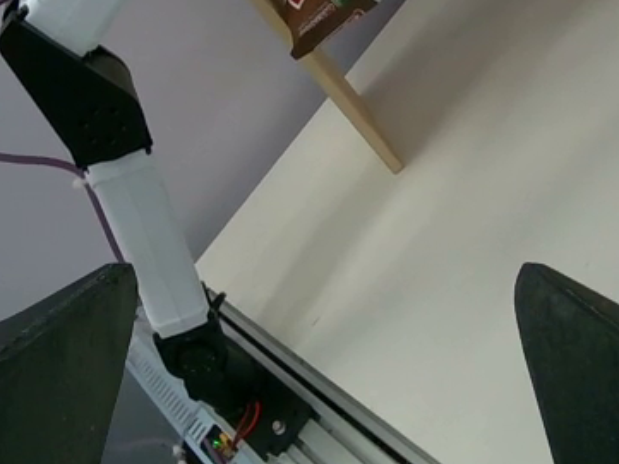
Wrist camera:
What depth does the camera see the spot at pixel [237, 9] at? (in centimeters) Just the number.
95.1
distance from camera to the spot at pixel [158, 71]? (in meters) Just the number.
0.915
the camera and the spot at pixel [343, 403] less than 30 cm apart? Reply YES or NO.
NO.
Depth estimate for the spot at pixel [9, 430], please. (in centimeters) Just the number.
9.5
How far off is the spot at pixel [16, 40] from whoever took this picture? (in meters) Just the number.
0.476
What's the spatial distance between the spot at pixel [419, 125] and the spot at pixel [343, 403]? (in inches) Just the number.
14.6
